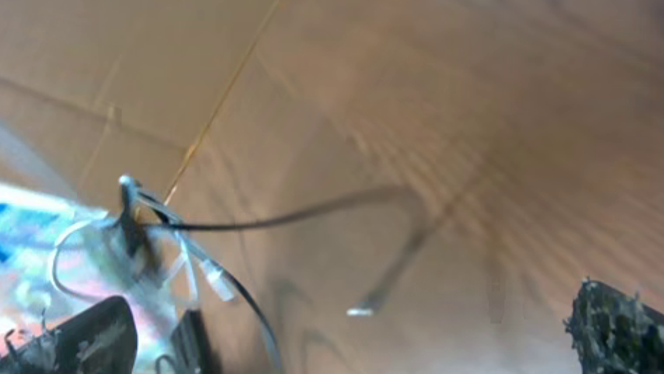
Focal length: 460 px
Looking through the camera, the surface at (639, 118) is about 34.0 centimetres away.
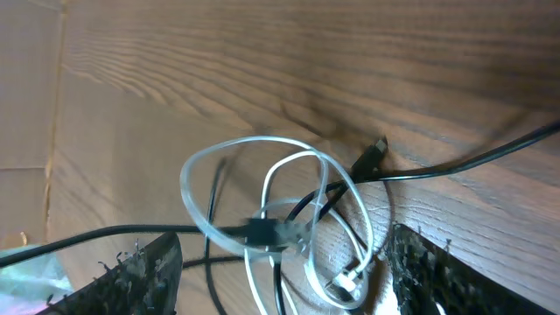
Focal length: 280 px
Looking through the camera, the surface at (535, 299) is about 14.0 centimetres away.
